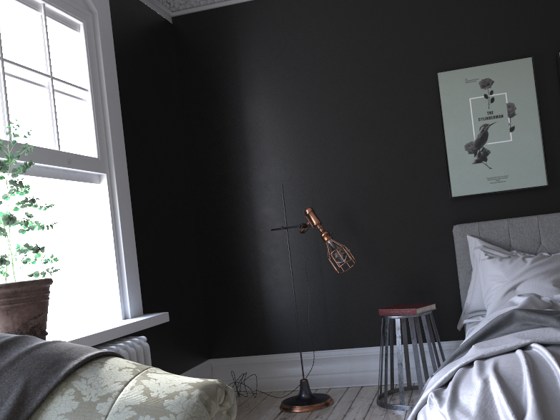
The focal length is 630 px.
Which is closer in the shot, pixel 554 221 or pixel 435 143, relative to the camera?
pixel 554 221

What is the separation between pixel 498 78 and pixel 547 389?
10.7ft

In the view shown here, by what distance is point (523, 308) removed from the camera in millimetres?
3577

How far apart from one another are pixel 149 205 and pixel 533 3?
3.53 metres

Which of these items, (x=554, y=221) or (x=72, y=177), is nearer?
(x=72, y=177)

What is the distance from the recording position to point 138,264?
4.82 metres

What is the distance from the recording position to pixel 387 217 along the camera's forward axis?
544 cm

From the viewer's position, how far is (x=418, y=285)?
535 centimetres

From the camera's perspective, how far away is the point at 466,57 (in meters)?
5.30

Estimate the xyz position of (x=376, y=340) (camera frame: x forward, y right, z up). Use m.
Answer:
(5.43, 0.84, -1.14)

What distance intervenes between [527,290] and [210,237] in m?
2.83

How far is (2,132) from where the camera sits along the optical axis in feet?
11.3

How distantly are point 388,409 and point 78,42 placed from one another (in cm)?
334

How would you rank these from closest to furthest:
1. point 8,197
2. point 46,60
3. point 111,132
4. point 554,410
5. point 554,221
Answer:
point 554,410, point 8,197, point 46,60, point 111,132, point 554,221

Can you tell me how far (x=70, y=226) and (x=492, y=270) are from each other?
3060 millimetres

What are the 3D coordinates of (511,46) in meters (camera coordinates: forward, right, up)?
(5.20, 1.91, 1.35)

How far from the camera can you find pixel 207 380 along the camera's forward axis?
5.56 ft

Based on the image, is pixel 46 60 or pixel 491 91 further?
pixel 491 91

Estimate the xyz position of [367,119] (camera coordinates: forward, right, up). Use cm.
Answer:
(551, 76, 79)

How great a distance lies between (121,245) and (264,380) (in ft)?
6.74

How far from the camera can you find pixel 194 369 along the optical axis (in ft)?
18.0

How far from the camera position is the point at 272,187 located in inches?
225

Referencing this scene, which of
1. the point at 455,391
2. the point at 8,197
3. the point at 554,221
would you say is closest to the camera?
the point at 455,391
